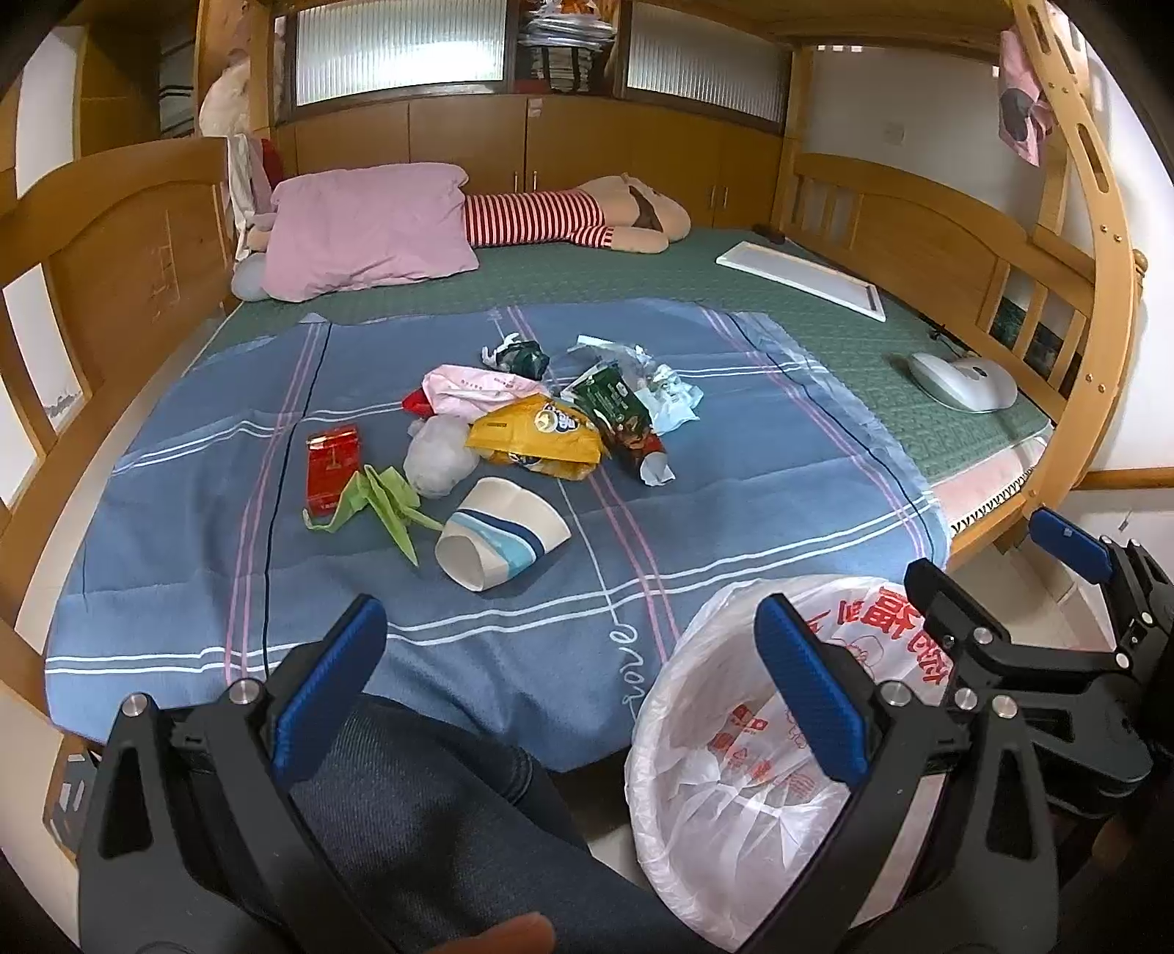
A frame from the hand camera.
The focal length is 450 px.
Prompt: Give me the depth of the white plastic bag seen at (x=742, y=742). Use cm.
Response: The white plastic bag seen at (x=742, y=742) sits about 37.0 centimeters away.

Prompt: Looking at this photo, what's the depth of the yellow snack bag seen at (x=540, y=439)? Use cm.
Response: It's about 37.6 centimeters away.

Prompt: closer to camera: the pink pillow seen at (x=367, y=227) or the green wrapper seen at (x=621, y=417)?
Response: the green wrapper

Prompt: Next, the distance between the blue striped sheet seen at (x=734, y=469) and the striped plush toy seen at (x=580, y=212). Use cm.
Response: Roughly 95.7 centimeters in a straight line.

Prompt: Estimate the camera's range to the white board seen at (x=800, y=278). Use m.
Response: Somewhere near 1.078 meters.

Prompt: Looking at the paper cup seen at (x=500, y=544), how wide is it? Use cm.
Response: My estimate is 7.3 centimeters.

